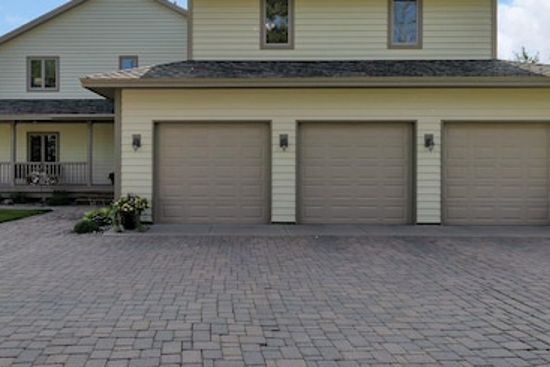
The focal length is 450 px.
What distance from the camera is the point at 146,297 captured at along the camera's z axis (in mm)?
5422

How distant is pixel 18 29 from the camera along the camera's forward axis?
18.4m

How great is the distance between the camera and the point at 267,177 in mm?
11431

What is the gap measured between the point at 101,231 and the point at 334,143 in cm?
614

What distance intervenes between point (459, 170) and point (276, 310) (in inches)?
327

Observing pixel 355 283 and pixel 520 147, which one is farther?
pixel 520 147

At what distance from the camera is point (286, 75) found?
36.3ft

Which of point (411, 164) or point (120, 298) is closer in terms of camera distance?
point (120, 298)

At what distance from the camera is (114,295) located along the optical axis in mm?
5443

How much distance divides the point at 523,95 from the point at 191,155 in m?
8.39

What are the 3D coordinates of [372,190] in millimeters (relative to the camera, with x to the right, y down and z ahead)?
(2425, 171, 11701)

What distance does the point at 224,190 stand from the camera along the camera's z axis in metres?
11.4

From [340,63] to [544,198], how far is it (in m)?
6.14

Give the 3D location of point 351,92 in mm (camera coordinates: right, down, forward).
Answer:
(1886, -2321, 11448)

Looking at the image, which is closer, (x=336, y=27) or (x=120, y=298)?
(x=120, y=298)

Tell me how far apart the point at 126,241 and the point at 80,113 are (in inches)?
408

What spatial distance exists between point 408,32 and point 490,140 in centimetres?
389

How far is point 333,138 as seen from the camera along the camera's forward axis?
1157 centimetres

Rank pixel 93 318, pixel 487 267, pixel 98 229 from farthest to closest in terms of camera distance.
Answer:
pixel 98 229
pixel 487 267
pixel 93 318

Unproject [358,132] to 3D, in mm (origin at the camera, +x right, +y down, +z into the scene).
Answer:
(2093, -1316, 11632)

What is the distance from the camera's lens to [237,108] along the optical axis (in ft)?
36.8

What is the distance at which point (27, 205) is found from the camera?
1648 cm

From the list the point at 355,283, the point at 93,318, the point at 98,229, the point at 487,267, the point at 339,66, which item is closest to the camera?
the point at 93,318
